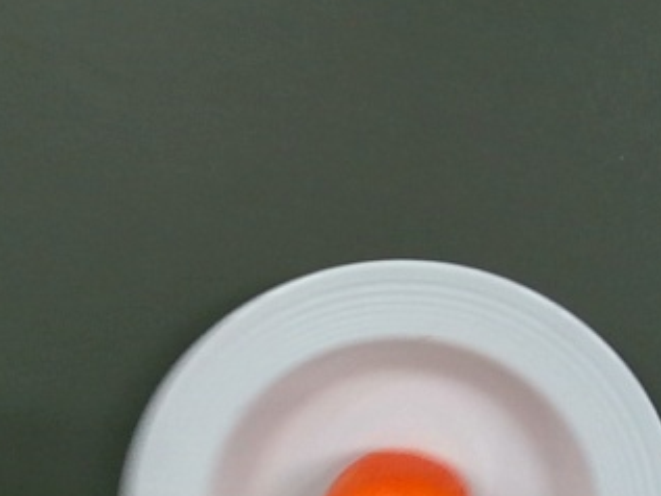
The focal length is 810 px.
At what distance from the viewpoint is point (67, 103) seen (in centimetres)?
34.5

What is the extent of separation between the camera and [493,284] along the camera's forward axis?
0.303m

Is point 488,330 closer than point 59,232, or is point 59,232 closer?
point 488,330

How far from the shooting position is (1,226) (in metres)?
0.348

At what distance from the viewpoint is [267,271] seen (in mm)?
342

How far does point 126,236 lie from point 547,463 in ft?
0.651

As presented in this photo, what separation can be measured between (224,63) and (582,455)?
0.213 metres

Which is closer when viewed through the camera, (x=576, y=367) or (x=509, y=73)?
(x=576, y=367)

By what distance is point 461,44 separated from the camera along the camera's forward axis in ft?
1.095

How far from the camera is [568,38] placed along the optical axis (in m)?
0.331

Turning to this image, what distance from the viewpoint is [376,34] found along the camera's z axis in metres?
0.336

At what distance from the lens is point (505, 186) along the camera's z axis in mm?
334

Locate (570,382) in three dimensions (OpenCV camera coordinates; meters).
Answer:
(0.091, 0.051, 0.304)

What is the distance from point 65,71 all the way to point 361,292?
0.156 metres

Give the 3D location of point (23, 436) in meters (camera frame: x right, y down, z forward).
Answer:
(-0.136, 0.084, 0.351)

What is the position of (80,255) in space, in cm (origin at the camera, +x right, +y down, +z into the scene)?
(-10.7, 0.4, 34.6)

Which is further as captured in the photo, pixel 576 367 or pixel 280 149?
pixel 280 149

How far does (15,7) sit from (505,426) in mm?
266

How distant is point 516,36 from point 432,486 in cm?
18.0

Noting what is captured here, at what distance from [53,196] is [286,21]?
0.400 ft

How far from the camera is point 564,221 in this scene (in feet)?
1.092
